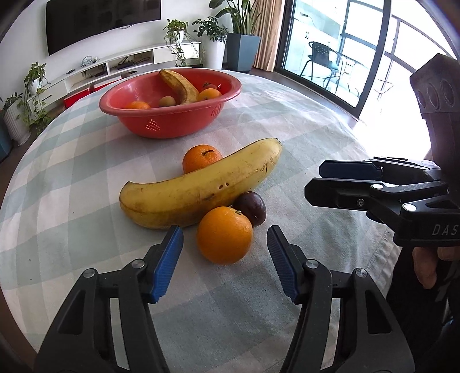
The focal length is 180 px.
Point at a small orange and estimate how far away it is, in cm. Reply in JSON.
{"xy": [224, 232], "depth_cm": 10.1}
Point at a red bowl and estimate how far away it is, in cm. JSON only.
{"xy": [176, 121], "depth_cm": 17.3}
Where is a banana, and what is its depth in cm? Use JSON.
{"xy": [179, 201], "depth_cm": 11.9}
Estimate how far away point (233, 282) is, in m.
0.11
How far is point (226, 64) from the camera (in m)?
2.01
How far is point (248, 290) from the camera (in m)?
0.11
